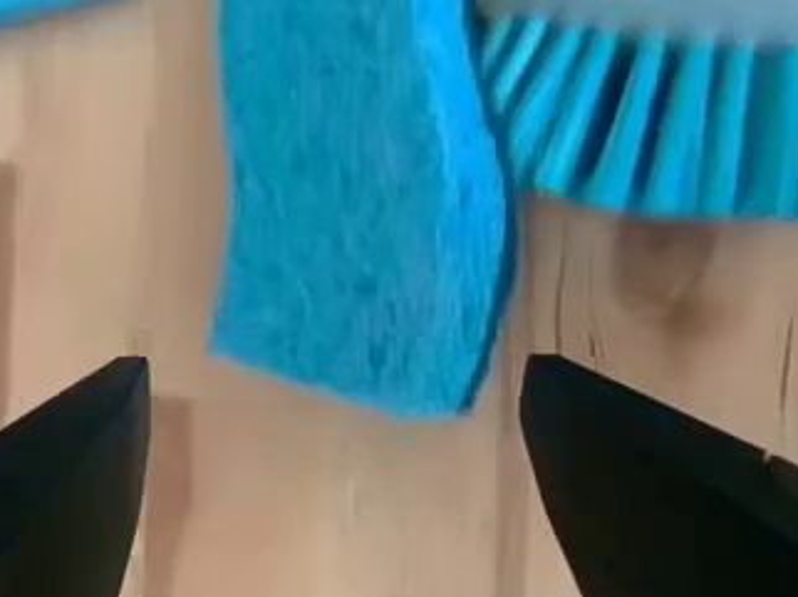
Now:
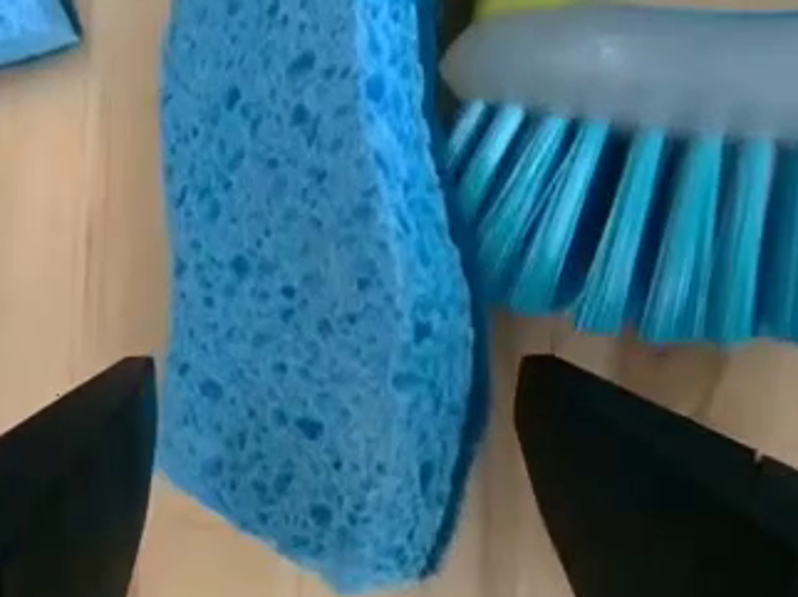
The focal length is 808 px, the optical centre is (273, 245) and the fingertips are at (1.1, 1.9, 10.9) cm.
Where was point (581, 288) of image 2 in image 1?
[593, 171]
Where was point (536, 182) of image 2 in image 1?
[557, 82]
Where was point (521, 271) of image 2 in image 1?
[544, 156]
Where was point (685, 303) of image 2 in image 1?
[680, 184]
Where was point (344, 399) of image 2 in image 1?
[397, 259]
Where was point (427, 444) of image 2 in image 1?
[468, 291]
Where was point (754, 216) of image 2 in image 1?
[737, 110]
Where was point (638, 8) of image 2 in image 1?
out of view
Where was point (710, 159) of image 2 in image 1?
[702, 63]
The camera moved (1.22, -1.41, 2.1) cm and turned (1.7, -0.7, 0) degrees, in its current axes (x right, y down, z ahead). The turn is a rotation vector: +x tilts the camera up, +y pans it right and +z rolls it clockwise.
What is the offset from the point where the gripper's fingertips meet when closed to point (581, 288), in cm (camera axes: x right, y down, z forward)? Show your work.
Same point in image 1: (593, 171)
Lens distortion: small
Corrected for the turn = (593, 171) rotated by (-1.7, 0.7, 0) degrees = (604, 195)
Disparity in y = 195 - 288 = -93 px
Pixels from centre = 195 - 245 = -50 px
Depth = (focal length * move down - pixels from centre * move ahead) / disparity = (808 * (-1.41) - (-50) * 2.1) / (-93) = (-1139.28 - (-105)) / (-93) = -1034.28 / (-93) = 11.1 cm
Right of the camera = (x - centre x) * depth / focal length = (581 - 273) * 11.1 / 808 = 4.2 cm
Down from the camera = (y - centre y) * depth / focal length = (288 - 245) * 11.1 / 808 = 0.6 cm
Offset = (right, down, depth) - fingertips = (4.2, 0.6, 11.1) - (1.1, 1.9, 10.9) = (3.1, -1.3, 0.2) cm
Would the fingertips close on that exact spot? maybe
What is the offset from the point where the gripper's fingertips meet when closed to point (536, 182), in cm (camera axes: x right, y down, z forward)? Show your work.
Same point in image 1: (557, 82)
Lens distortion: small
Corrected for the turn = (557, 82) rotated by (-1.7, 0.7, 0) degrees = (567, 106)
Disparity in y = 106 - 182 = -76 px
Pixels from centre = 106 - 245 = -139 px
Depth = (focal length * move down - pixels from centre * move ahead) / disparity = (808 * (-1.41) - (-139) * 2.1) / (-76) = (-1139.28 - (-291.9)) / (-76) = -847.38 / (-76) = 11.1 cm
Right of the camera = (x - centre x) * depth / focal length = (536 - 273) * 11.1 / 808 = 3.6 cm
Down from the camera = (y - centre y) * depth / focal length = (182 - 245) * 11.1 / 808 = -0.9 cm
Offset = (right, down, depth) - fingertips = (3.6, -0.9, 11.1) - (1.1, 1.9, 10.9) = (2.5, -2.8, 0.2) cm
Would the fingertips close on that exact spot? no
